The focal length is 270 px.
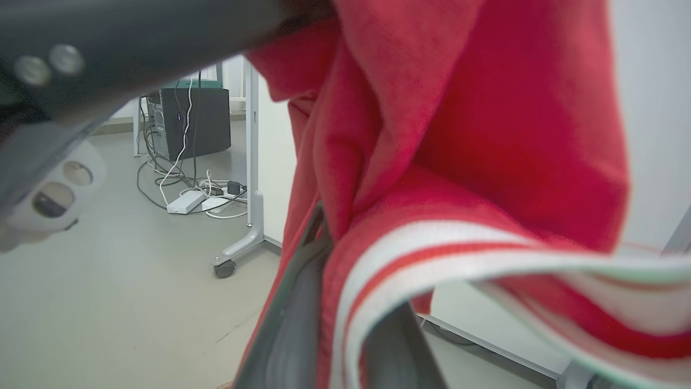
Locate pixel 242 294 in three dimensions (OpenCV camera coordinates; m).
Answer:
(-0.307, 0.311, 0.799)

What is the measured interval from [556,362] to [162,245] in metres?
1.239

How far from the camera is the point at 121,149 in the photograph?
1865mm

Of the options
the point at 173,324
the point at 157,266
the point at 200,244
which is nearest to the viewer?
the point at 173,324

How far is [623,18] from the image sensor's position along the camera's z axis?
378mm

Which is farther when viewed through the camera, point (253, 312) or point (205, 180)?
point (205, 180)

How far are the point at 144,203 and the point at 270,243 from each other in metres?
0.684

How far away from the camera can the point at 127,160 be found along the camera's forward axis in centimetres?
168.8

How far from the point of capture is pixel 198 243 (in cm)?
100.1

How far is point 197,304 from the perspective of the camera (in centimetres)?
74.9

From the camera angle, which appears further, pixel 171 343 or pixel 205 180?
pixel 205 180

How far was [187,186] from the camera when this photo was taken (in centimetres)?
142.3

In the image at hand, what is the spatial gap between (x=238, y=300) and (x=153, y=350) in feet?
0.746

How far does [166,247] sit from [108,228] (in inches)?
11.56

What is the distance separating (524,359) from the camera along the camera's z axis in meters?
0.611

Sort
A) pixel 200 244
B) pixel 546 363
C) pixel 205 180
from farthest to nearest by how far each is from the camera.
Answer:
pixel 205 180, pixel 200 244, pixel 546 363

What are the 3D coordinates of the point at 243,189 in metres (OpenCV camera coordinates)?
(-0.532, -0.015, 1.405)

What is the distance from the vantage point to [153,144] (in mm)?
1758

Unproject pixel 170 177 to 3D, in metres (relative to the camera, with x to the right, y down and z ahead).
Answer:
(-1.000, -0.088, 1.507)

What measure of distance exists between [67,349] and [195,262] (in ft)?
1.226

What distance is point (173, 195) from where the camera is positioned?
4.324 feet

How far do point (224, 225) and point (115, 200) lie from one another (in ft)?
1.906

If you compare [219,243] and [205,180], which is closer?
[219,243]
